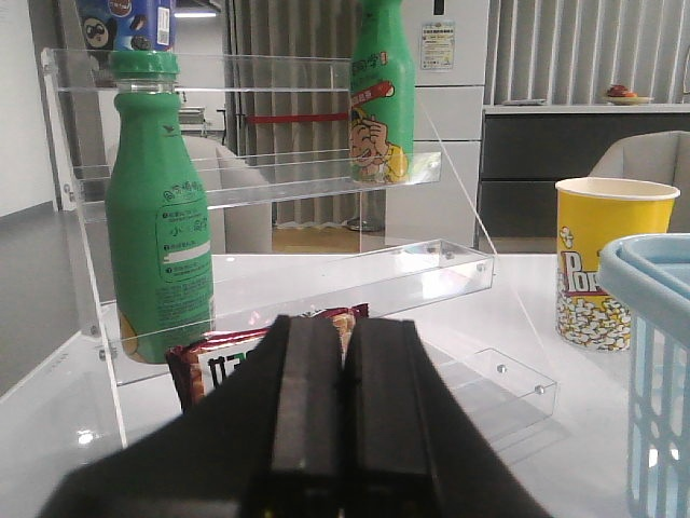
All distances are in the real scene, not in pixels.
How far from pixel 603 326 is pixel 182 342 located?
451 mm

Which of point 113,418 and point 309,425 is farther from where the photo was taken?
point 113,418

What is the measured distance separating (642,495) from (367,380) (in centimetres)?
32.9

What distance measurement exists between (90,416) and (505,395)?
1.258 feet

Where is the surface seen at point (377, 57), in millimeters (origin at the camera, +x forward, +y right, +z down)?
(495, 30, -165)

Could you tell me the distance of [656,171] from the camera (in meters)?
1.623

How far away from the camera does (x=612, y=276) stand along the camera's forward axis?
0.976 ft

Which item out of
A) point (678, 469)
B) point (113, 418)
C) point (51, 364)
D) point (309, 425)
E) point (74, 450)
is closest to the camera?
point (309, 425)

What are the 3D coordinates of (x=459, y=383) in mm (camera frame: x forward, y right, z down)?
(529, 114, 148)

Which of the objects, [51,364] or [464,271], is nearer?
[464,271]

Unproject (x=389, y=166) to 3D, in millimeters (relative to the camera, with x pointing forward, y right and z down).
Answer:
(512, 43, -66)

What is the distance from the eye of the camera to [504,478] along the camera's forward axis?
0.070 meters

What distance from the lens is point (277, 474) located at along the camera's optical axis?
70mm

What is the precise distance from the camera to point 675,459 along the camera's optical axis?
0.287 m

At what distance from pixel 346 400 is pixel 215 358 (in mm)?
259

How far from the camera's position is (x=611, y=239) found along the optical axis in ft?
1.805

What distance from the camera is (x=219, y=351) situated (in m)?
0.332

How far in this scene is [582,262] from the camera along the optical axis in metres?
0.573

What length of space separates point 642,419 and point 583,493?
100 millimetres

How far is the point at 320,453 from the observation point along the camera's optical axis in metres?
0.073

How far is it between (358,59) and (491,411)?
0.351m

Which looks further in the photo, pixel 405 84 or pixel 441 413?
pixel 405 84

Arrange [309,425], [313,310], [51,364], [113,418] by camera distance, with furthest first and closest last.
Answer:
[51,364]
[113,418]
[313,310]
[309,425]
